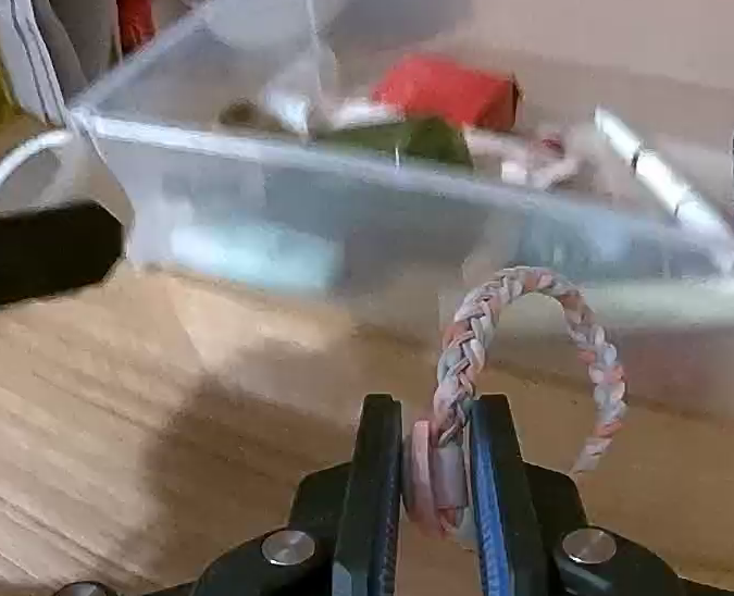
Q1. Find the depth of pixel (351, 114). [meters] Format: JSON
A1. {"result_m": 0.284}

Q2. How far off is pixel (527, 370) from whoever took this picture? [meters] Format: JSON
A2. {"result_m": 0.212}

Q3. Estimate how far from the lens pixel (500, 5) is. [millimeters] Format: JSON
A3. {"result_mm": 279}

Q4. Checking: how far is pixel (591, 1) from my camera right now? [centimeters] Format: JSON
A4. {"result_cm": 25.7}

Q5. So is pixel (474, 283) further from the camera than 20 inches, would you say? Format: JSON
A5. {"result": false}

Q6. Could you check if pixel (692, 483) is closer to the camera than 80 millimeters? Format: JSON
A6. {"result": false}

